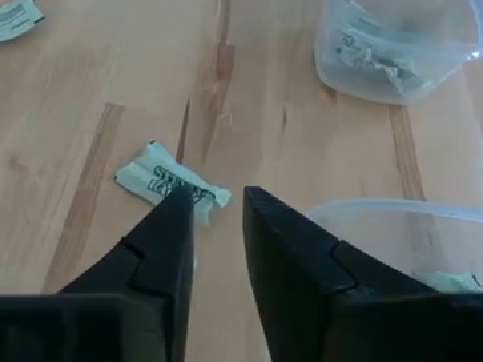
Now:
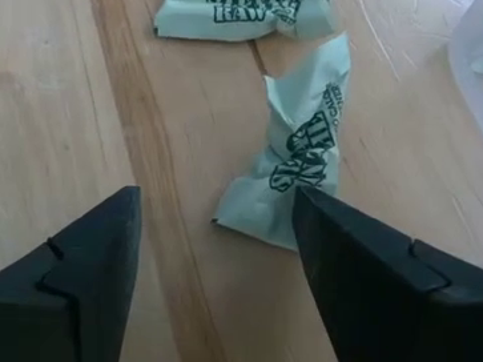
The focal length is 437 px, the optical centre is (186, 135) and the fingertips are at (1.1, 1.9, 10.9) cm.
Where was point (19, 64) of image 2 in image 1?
[33, 163]
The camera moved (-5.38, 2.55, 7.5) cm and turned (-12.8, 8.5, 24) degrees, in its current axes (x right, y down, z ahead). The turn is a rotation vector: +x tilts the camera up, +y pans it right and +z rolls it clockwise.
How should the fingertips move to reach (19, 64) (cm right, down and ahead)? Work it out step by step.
Same point in image 1: (33, 163)
Lens distortion: small
Corrected for the turn = (33, 163) rotated by (12.8, -8.5, -24) degrees = (-35, 144)
Disparity in y = 144 - 64 = 80 px
Pixels from centre = 144 - 135 = 9 px
Depth = (focal length * move down - pixels from centre * move ahead) / disparity = (437 * 2.55 - 9 * 7.5) / 80 = (1114.35 - 67.5) / 80 = 1046.85 / 80 = 13.1 cm
Right of the camera = (x - centre x) * depth / focal length = (19 - 186) * 13.1 / 437 = -5.0 cm
Down from the camera = (y - centre y) * depth / focal length = (64 - 135) * 13.1 / 437 = -2.1 cm
From the fingertips = (right, down, depth) - fingertips = (-5.0, -2.1, 13.1) - (1.1, 1.9, 10.9) = (-6.1, -4.0, 2.2) cm
Is that point where the fingertips would close? no
